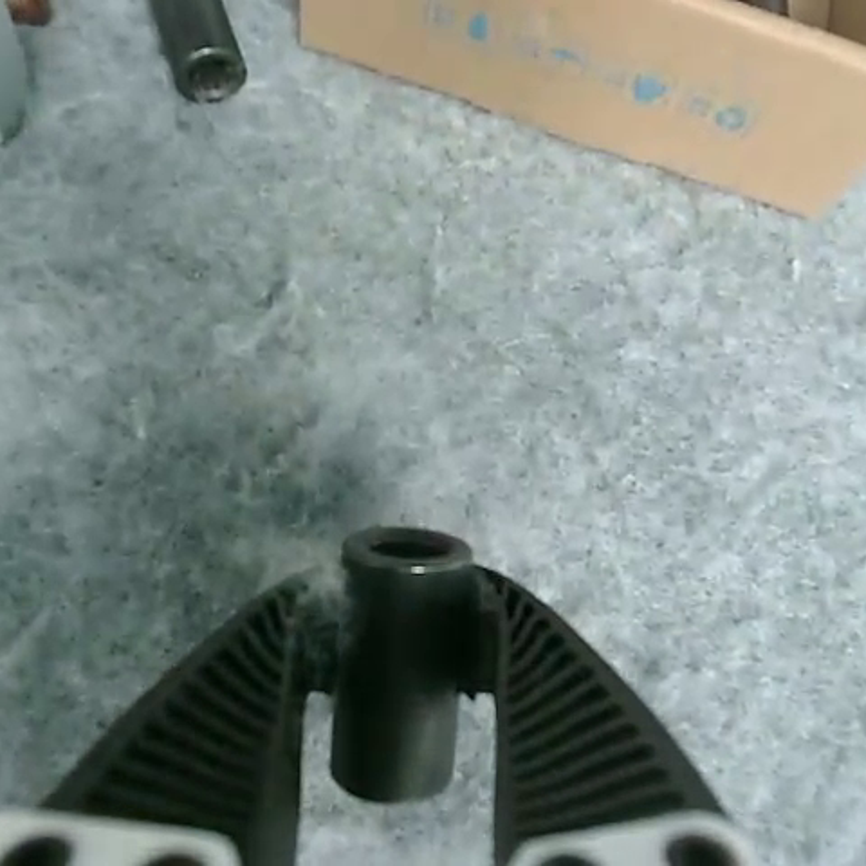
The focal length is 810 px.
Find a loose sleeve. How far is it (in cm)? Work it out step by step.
Position in the image: (201, 46)
Opposite edges: (167, 57), (233, 34)
Apparent span = sqrt((233 - 167)^2 + (57 - 34)^2) = 70 px
Actual span ≈ 1.7 cm
Depth = focal length * actual span / apparent span = 810 * 1.7 / 70 = 19.7 cm
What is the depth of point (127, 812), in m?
0.076
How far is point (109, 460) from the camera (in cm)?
17.3
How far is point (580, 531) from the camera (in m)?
0.186
